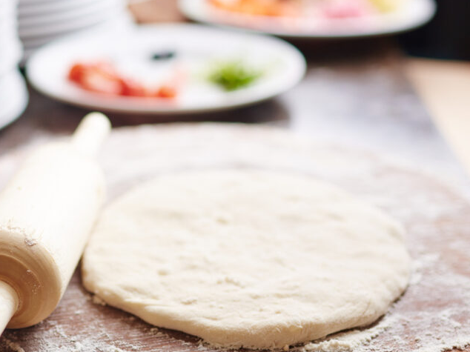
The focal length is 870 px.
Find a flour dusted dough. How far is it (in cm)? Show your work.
Location: (245, 258)
Edge pixels: (87, 249), (409, 265)
Size in pixels = √((409 - 87)² + (265 - 249)²) = 322 px
Real size ≈ 23.4 cm
Depth = focal length × real size / size in pixels = 870 × 23.4 / 322 = 63.2 cm
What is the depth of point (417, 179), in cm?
74.5
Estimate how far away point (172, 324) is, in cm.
56.8
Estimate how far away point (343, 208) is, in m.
0.689
